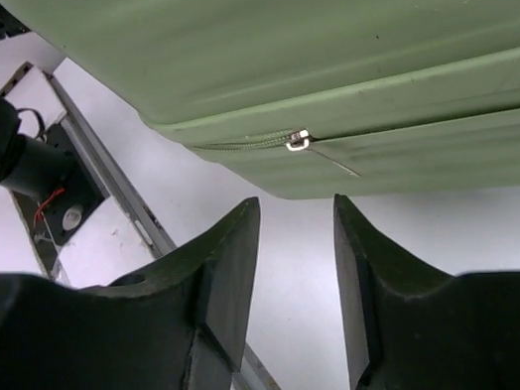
### If your eyes travel up the frame, which of the zipper at (300, 141) or the luggage at (273, 22) is the final one they meet?
The luggage.

### If the rule is 'grab the zipper at (300, 141) unless it is farther from the camera than the luggage at (273, 22)', should the zipper at (300, 141) be grabbed?
No.

### With two side-by-side cameras at this spot, which would have the bigger pixel offset between views: the zipper at (300, 141) or the luggage at (273, 22)?
The luggage.

